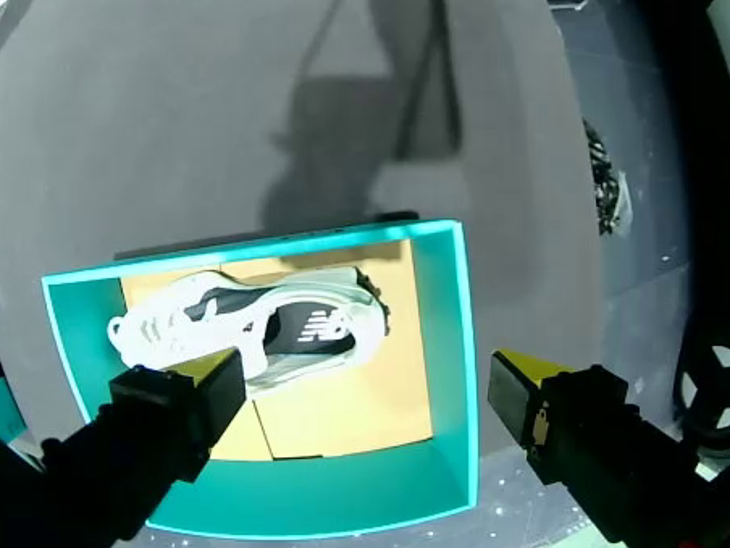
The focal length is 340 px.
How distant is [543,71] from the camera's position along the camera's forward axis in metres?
0.363

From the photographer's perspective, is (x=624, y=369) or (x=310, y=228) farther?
(x=624, y=369)

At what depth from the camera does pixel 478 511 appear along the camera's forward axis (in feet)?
4.694

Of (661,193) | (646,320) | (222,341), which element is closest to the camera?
(222,341)

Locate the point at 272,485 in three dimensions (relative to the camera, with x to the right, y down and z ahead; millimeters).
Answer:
(-114, 261, 349)

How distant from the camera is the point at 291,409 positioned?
38.9 cm

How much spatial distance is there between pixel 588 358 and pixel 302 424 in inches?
16.66

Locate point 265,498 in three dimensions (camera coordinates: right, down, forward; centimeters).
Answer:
(-11.7, 26.5, 32.5)

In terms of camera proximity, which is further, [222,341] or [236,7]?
[236,7]

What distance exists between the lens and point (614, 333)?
133.1 centimetres

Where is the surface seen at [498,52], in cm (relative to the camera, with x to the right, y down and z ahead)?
(17.3, -28.5, 35.3)

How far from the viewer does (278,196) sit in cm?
35.6

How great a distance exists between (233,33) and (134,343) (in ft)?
1.212

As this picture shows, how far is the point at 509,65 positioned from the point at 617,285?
1.403 metres

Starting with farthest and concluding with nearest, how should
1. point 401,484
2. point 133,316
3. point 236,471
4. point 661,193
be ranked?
1. point 661,193
2. point 236,471
3. point 401,484
4. point 133,316

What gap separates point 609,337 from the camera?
132.8 cm

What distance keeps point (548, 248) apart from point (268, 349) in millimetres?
357

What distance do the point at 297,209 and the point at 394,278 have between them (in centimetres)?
13.1

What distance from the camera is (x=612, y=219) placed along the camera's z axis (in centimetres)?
92.1

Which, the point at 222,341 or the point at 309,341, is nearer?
the point at 222,341

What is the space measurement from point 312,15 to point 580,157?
40.5 cm

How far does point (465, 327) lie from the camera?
0.255 m

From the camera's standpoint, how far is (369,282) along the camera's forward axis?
37.5 centimetres
